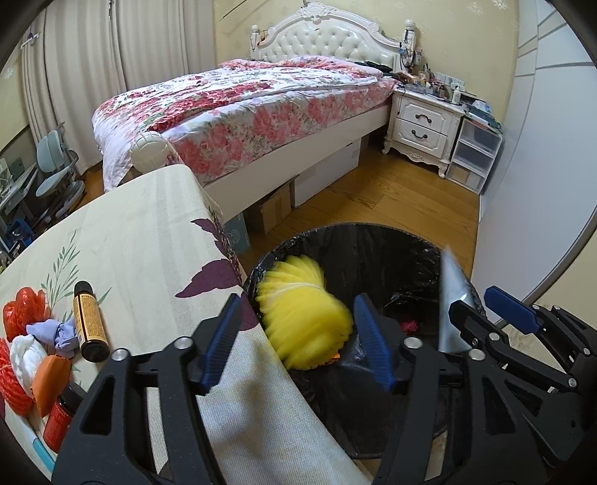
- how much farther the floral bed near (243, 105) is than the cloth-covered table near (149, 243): 41.1 centimeters.
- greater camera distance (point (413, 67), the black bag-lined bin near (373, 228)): Point (413, 67).
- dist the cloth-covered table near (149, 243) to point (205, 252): 6.1 centimeters.
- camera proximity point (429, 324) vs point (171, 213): Point (171, 213).
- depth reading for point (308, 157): 96.6 centimeters.
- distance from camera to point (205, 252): 17.5 centimeters.
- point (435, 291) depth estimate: 25.9 centimeters.
